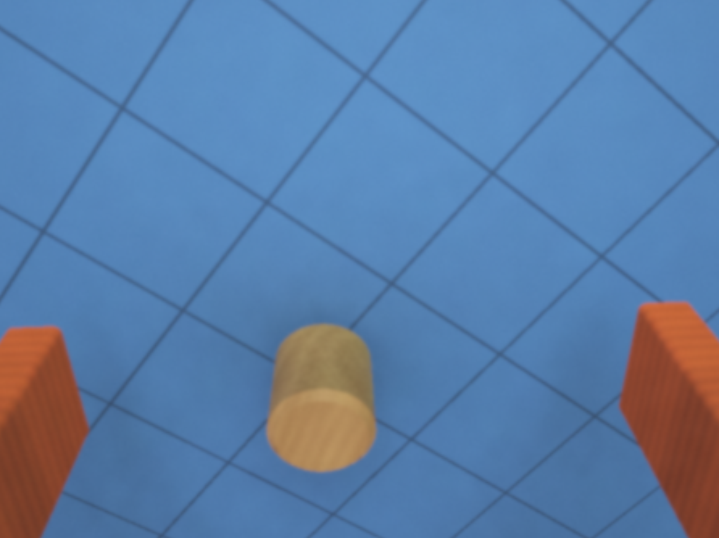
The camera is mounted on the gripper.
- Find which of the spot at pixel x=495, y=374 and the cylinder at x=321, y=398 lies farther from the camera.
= spot at pixel x=495, y=374
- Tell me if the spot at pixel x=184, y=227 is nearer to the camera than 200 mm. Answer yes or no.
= Yes.
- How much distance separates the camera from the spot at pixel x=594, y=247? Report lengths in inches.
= 5.1
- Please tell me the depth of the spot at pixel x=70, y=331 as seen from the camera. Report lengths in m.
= 0.136
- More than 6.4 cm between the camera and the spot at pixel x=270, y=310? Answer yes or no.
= Yes.
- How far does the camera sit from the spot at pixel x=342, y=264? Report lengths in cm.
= 13.0
